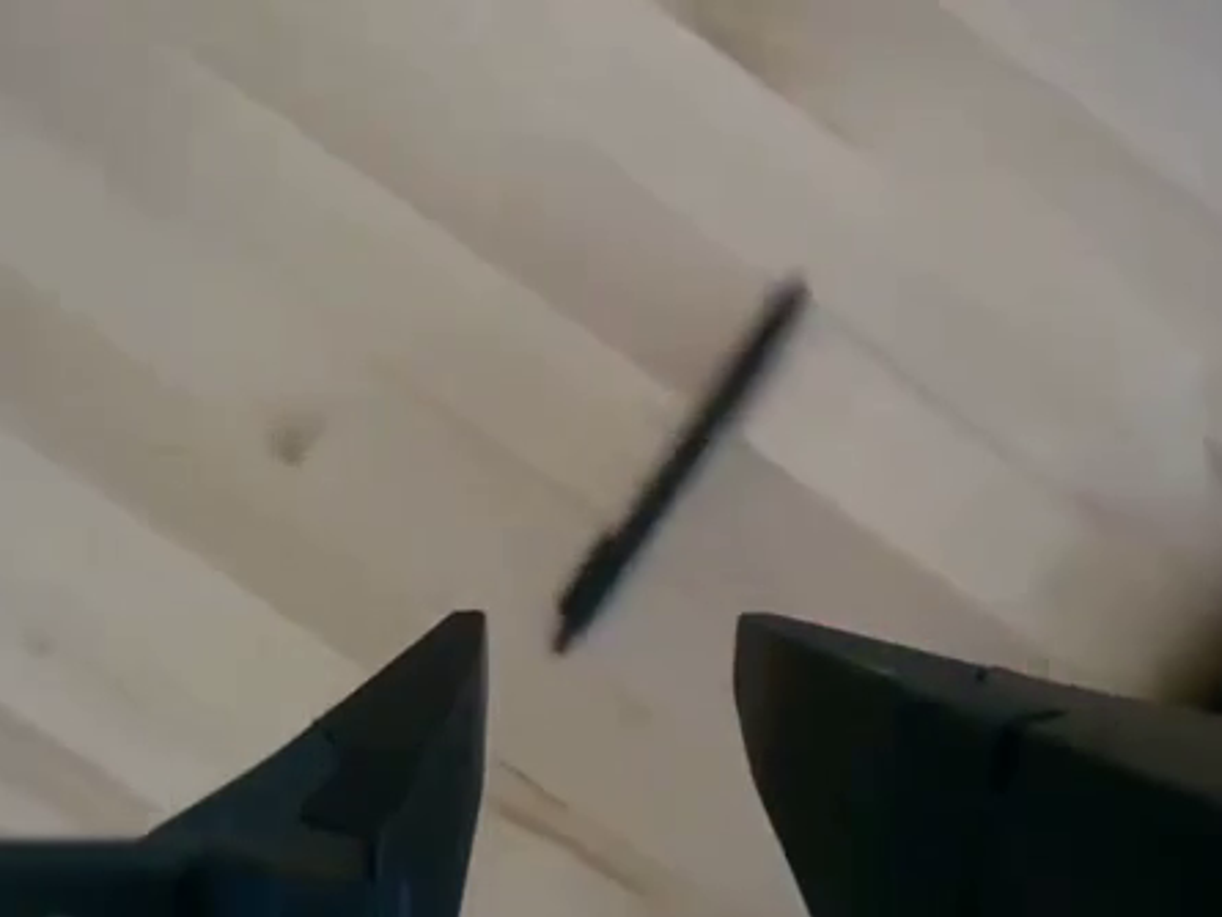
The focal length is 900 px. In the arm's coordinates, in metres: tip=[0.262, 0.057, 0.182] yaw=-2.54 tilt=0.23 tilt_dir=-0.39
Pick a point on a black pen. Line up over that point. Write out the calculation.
Black pen: at (682, 468)
Where the gripper would land: (652, 450)
Gap right in the image ≈ 0.010 m
Gap up in the image ≈ -0.006 m
Image right, in the arm's axes = (cos(yaw), sin(yaw)) = (cos(-2.54), sin(-2.54)) = (-0.824, -0.566)
Image up, in the arm's axes = (-sin(yaw), cos(yaw)) = (0.566, -0.824)
Move = gap right · image right + gap up · image up = 0.010 · (-0.824, -0.566) + (-0.006) · (0.566, -0.824) = (-0.012, -0.001) m
Target = tip + move = (0.262, 0.057) + (-0.012, -0.001) = (0.250, 0.056) m
Distance to move = √((-0.012)² + (-0.001)²) = 0.012 m
Lined up to begin with (within 0.02 m)? 0.012 < 0.02, so yes
